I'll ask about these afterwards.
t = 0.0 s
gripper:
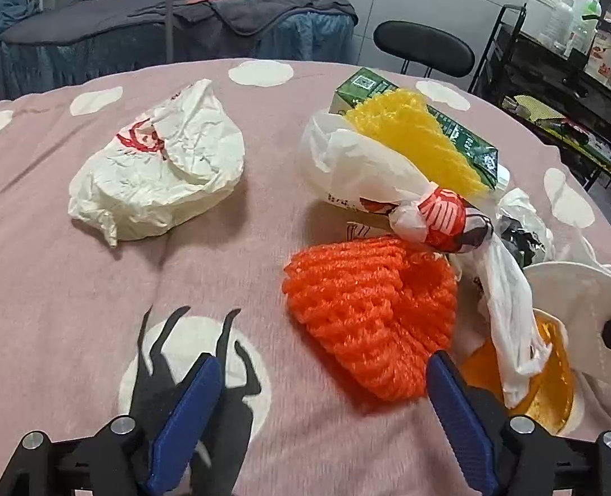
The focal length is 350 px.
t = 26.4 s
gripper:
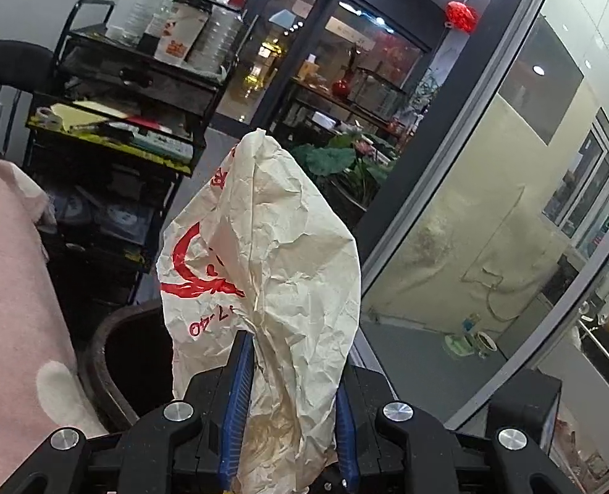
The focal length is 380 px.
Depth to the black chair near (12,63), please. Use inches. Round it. 27
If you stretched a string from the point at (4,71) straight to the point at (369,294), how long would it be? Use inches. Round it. 65
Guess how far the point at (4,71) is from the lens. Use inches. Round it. 27
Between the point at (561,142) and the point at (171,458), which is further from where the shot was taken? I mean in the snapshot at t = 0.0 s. point at (561,142)
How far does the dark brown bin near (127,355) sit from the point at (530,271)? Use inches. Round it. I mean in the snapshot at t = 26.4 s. 96
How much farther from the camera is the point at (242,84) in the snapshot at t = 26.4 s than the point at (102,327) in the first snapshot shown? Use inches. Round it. 153
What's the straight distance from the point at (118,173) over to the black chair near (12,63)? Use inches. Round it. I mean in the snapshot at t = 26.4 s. 20
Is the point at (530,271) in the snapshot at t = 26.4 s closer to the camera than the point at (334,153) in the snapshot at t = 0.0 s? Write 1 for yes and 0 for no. 0
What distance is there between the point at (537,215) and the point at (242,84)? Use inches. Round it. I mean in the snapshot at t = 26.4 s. 134
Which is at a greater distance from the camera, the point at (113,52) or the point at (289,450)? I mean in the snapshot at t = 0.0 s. point at (113,52)
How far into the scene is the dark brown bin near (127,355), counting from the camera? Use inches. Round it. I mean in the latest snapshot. 13
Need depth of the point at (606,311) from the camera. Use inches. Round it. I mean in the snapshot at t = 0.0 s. 5
